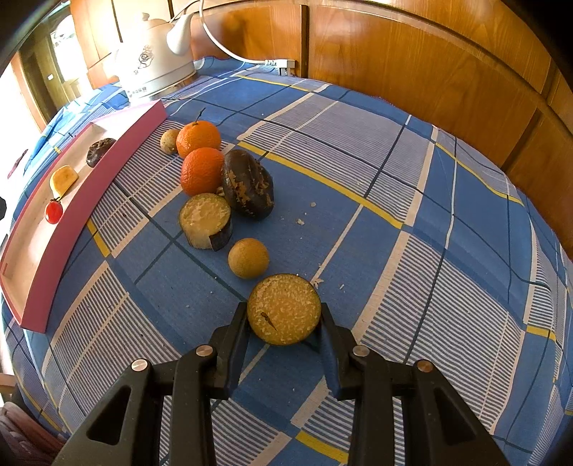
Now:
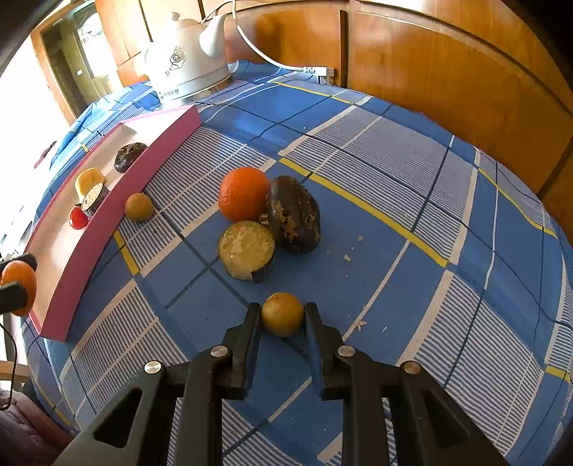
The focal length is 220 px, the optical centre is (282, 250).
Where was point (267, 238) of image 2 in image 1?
[223, 206]
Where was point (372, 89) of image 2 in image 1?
[332, 77]
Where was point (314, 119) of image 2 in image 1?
[272, 106]
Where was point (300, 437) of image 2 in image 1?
[270, 400]
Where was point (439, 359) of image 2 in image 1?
[403, 315]
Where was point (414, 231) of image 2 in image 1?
[367, 197]
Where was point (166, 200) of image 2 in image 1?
[134, 187]
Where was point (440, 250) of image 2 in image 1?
[394, 213]
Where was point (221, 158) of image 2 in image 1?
hidden
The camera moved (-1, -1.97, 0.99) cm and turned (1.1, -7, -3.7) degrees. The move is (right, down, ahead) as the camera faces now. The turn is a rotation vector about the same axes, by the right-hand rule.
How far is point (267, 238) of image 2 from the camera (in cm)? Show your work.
Same point in image 1: (223, 206)
Lens distortion: small
Corrected for the turn = (223, 206) rotated by (-1.1, 7, 3.7) degrees = (254, 209)
Shift in y = 209 − 238 = -29 px
Pixels from centre = 209 − 250 = -41 px
Depth = (focal length × move down − pixels from centre × move ahead) ÷ shift = (220 × (-1.97) − (-41) × 0.99) ÷ (-29) = (-433.4 − (-40.59)) ÷ (-29) = -392.81 ÷ (-29) = 13.5 cm
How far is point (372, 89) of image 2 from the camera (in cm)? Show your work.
Same point in image 1: (332, 77)
Lens distortion: too large to triangulate
Estimated depth ≈ 26.7 cm
